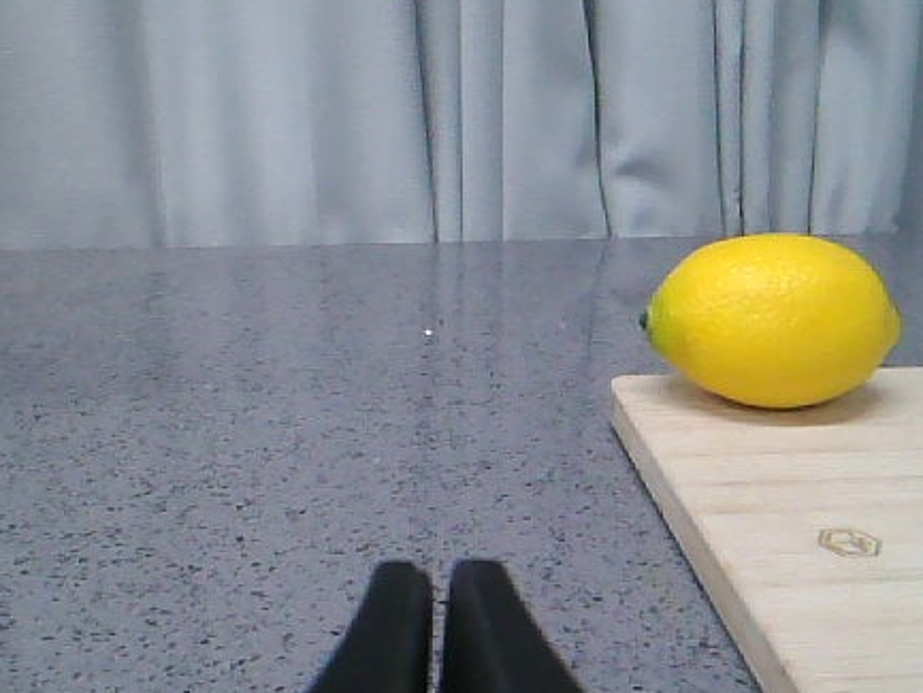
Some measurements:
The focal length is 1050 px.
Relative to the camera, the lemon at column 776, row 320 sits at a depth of 0.364 meters.
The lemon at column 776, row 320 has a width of 0.072 meters.
